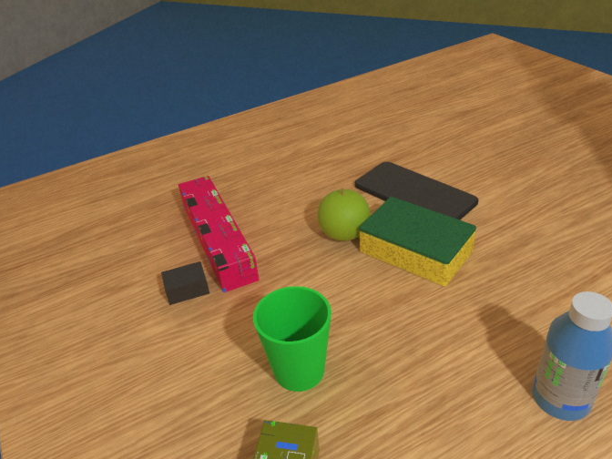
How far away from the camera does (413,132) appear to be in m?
0.905

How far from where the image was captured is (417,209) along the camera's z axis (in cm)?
67.7

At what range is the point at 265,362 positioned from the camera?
1.841 feet

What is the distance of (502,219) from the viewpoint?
714 millimetres

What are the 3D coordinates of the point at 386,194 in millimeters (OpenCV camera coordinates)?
(110, -48, 760)

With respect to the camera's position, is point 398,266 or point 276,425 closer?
point 276,425

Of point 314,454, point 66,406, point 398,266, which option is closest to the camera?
point 314,454

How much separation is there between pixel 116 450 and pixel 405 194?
0.468m

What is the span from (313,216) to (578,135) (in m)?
0.442

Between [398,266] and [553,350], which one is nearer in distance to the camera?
[553,350]

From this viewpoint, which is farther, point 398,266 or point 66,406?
point 398,266

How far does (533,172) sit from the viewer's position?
31.11 inches

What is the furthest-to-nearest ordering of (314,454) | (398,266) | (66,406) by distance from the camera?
(398,266), (66,406), (314,454)

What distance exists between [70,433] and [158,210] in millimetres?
345

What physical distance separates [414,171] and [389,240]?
0.210 metres

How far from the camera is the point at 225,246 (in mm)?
649

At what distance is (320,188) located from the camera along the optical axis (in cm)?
79.7

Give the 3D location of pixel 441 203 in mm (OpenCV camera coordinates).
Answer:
(178, -34, 735)

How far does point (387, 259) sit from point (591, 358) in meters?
0.263

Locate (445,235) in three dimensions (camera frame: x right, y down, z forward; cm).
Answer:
(15.9, 0.7, 63.5)

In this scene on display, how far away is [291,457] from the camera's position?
0.441 metres

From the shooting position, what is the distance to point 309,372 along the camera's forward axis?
1.678 feet

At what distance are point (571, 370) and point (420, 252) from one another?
20.9cm
